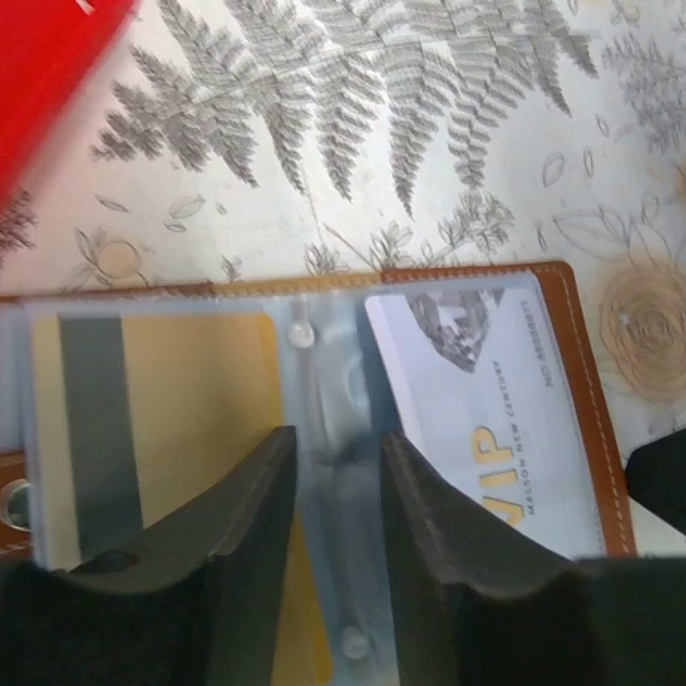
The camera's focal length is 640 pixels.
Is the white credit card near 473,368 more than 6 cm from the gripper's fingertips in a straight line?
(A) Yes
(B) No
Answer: B
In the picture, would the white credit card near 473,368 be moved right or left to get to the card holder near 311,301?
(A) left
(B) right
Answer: A
